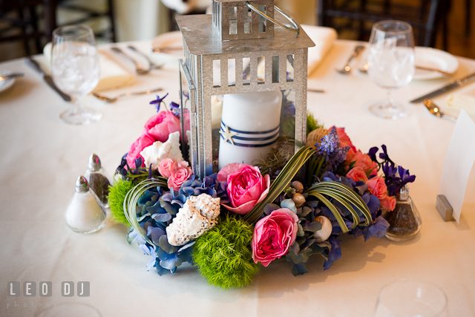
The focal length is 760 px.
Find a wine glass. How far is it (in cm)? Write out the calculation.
Position in the image: (76, 69)
Opposite edges: (71, 25), (81, 124)
Size in pixels = √((81 - 71)² + (124 - 25)²) = 100 px
Real size ≈ 17.0 cm
Distance from the camera = focal length × real size / size in pixels = 760 × 17.0 / 100 = 129.2 cm
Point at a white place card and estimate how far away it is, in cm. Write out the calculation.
Position in the image: (460, 162)
Opposite edges: (453, 217), (466, 113)
Size in pixels = √((466 - 453)² + (217 - 113)²) = 105 px
Real size ≈ 14.7 cm
Distance from the camera = focal length × real size / size in pixels = 760 × 14.7 / 105 = 106.4 cm
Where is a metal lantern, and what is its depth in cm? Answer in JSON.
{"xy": [238, 68], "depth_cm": 99.6}
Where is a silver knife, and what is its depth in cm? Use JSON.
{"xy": [457, 83], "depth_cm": 141.3}
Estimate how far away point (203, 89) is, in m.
0.995
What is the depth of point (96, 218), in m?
1.064
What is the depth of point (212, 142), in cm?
104.4
